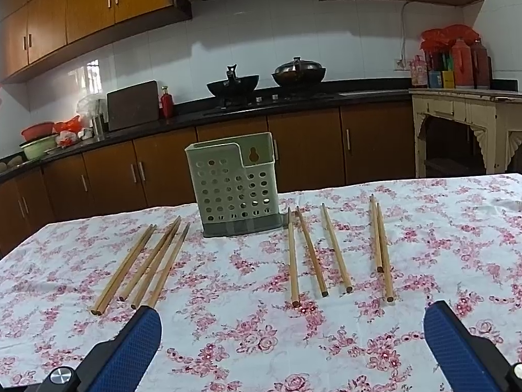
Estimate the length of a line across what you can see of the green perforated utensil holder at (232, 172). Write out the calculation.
Actual size ≈ 12.4 cm
Edges: (195, 192), (275, 179)
Apparent size = √((275 - 195)² + (192 - 179)²) = 81 px
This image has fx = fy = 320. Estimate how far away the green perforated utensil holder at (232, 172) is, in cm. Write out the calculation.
Distance from the camera = focal length × actual size / apparent size = 320 × 12.4 / 81 = 49.0 cm
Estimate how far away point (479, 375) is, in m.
0.067
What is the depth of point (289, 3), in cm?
181.8
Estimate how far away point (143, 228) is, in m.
0.557
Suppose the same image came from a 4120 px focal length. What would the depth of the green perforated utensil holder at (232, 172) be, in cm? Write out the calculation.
Distance from the camera = focal length × actual size / apparent size = 4120 × 12.4 / 81 = 630.7 cm
